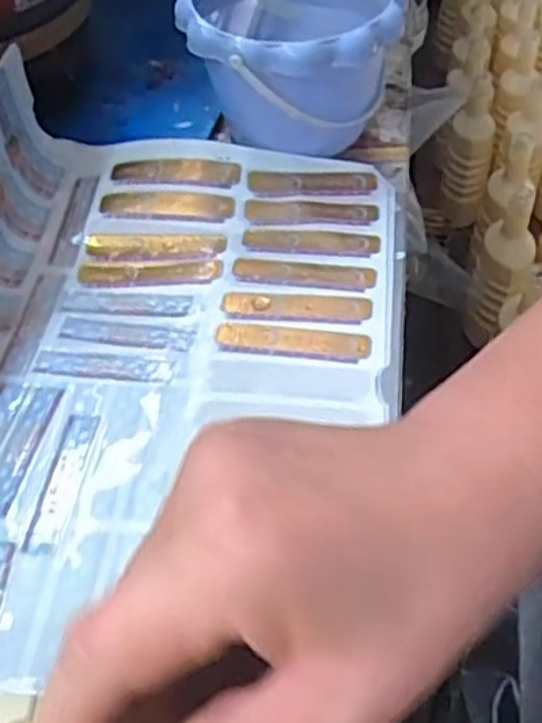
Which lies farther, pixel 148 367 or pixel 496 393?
pixel 148 367

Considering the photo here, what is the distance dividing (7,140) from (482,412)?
0.406 meters

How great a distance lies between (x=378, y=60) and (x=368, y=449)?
370mm

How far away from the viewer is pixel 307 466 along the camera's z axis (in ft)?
0.678

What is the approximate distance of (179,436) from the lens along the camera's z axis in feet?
1.462

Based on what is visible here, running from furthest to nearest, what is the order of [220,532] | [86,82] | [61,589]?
[86,82] > [61,589] > [220,532]

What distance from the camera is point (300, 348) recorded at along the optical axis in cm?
48.7

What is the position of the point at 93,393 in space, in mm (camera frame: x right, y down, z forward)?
(-101, 18, 474)

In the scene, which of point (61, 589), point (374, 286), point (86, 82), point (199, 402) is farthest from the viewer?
point (86, 82)

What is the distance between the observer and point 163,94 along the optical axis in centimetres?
66.3

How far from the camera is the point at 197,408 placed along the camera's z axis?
0.458 m

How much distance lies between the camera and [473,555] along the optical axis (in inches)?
8.02

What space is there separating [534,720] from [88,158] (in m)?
0.477

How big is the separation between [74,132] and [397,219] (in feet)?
0.828

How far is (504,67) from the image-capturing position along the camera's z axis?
4.670 feet

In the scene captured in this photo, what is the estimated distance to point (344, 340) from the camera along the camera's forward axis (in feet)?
1.610

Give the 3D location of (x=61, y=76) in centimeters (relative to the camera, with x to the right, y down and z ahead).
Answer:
(-15.9, -21.7, 61.9)

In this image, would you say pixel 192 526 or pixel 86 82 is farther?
pixel 86 82

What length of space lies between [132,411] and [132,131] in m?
0.270

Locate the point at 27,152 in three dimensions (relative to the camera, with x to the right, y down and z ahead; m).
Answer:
(-0.167, -0.144, 0.566)

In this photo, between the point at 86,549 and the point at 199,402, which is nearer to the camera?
the point at 86,549

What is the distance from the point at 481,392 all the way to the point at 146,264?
0.333 metres

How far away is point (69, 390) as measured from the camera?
18.76 inches
